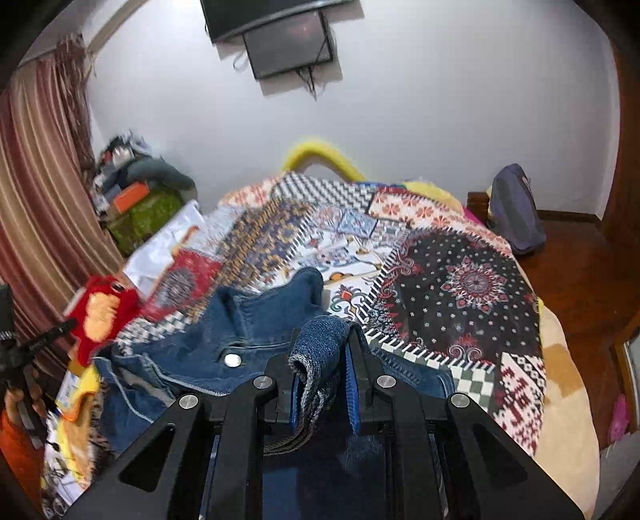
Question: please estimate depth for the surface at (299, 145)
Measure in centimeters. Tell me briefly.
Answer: The distance between the lens and the surface at (299, 145) is 122.2 cm.

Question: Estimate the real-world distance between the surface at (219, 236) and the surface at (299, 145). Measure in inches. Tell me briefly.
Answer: The distance separating the surface at (219, 236) and the surface at (299, 145) is roughly 35.7 in.

